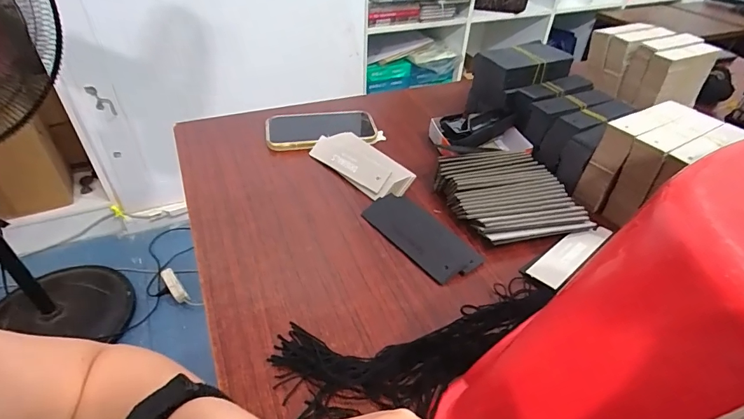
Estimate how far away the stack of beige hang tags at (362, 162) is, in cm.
51.6
